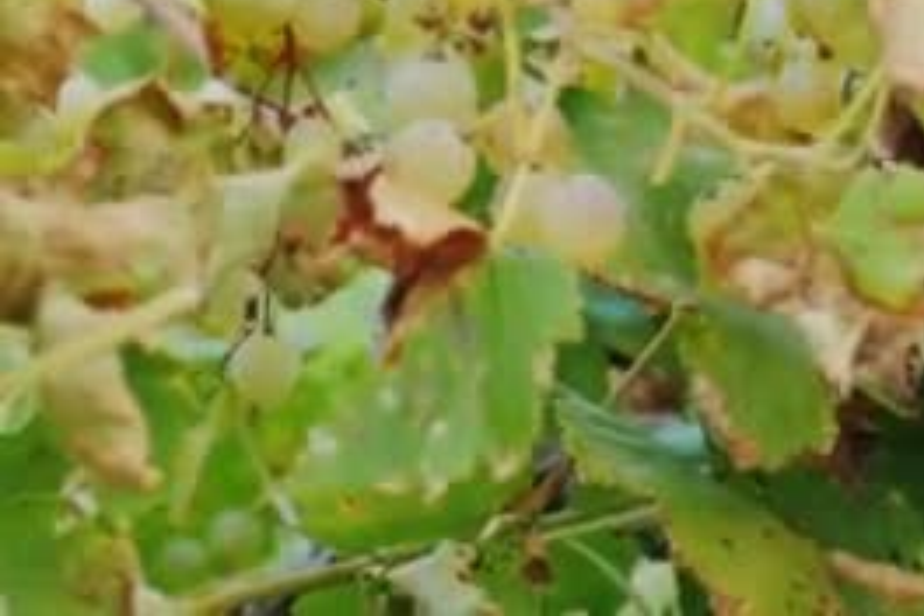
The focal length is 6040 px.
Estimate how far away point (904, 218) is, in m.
1.03
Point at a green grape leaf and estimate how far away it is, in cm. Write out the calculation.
Position in the image: (449, 390)
Opposite edges: (306, 505), (575, 278)
Size in the image = sqrt((575 - 306)^2 + (505 - 278)^2) = 352 px
Physical size ≈ 6.0 cm
Distance from the camera = focal length * physical size / size in the image = 6040 * 6.0 / 352 = 103.0 cm
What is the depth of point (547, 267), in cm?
103.1
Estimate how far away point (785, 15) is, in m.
1.08
